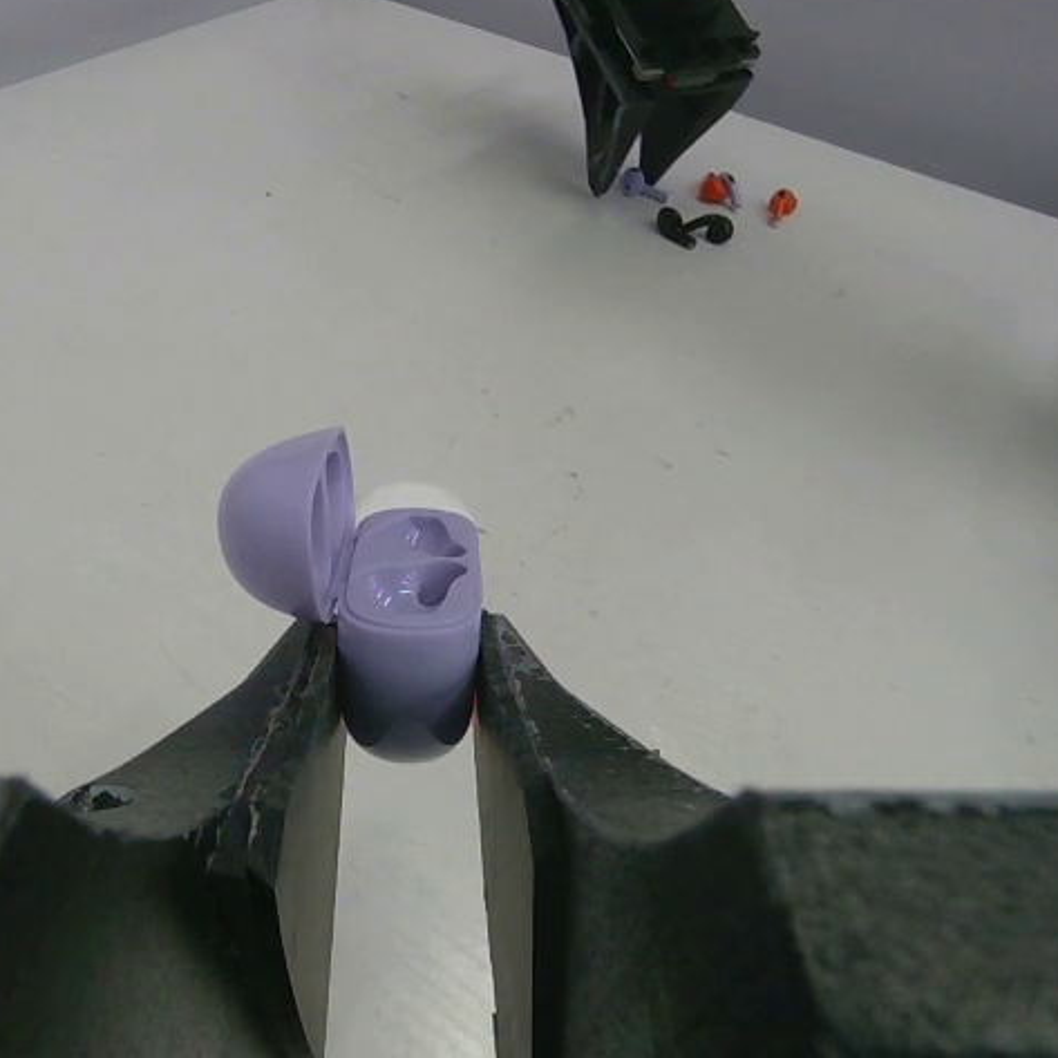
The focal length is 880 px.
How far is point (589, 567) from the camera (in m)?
0.34
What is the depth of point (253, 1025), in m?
0.08
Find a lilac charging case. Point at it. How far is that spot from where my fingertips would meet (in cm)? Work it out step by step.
Where the fingertips would meet: pixel (410, 636), depth ≈ 14.9 cm
Lilac charging case: pixel (397, 582), depth ≈ 12.6 cm
Forward = object depth − fingertip depth = 12.6 − 14.9 = -2.3 cm
Right of the fingertips ≈ -0.2 cm
Down from the fingertips ≈ -1.1 cm
Straight-line distance = √(forward² + right² + down²) = √((-2.3)² + (-0.2)² + (-1.1)²) = 2.6 cm
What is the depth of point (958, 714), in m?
0.30
